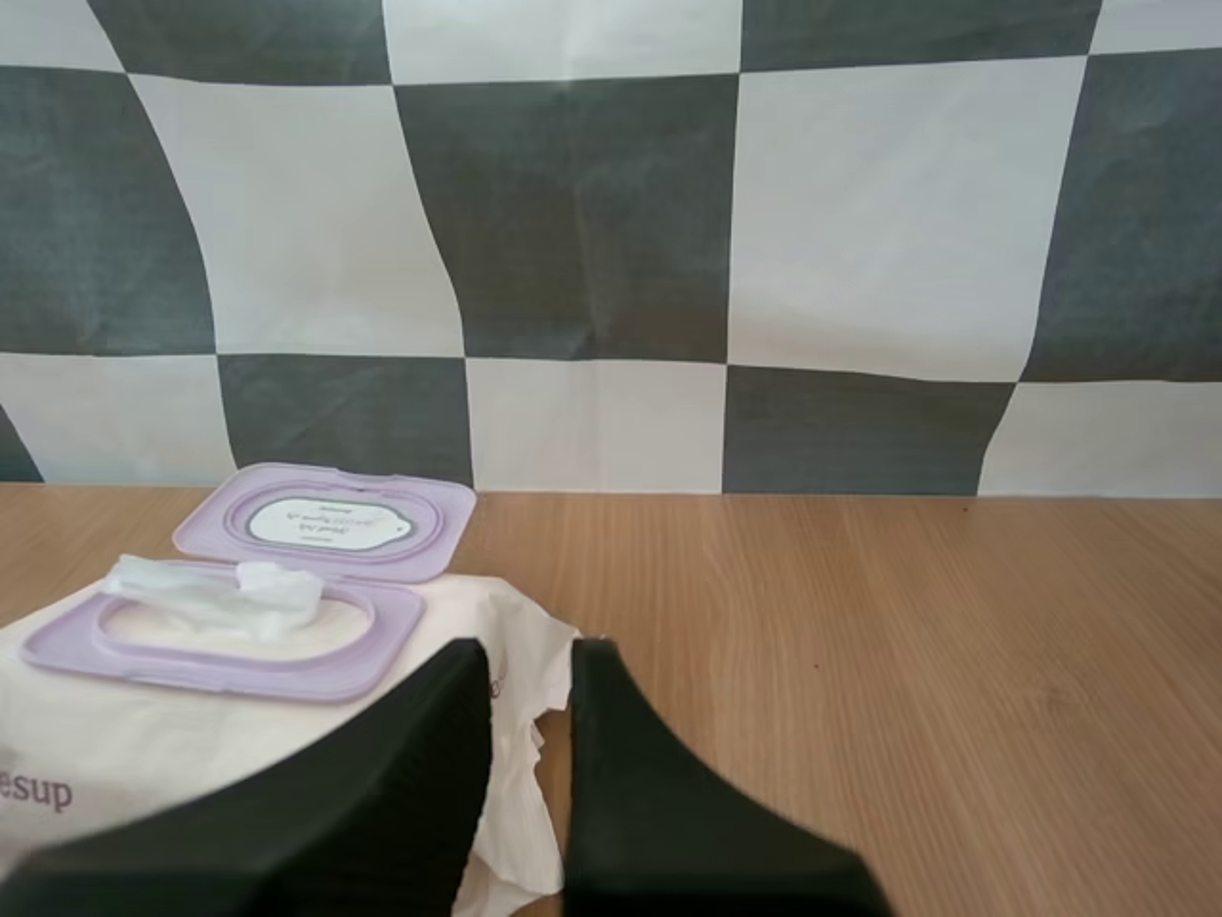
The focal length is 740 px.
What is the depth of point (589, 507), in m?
0.457
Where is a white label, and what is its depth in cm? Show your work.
Position in the image: (312, 524)
Opposite edges: (253, 516), (409, 532)
Apparent span = √((409 − 253)² + (532 − 516)²) = 157 px
Actual span ≈ 6.6 cm
Depth = focal length × actual span / apparent span = 740 × 6.6 / 157 = 31.1 cm
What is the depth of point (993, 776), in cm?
27.8
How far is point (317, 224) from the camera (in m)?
0.404
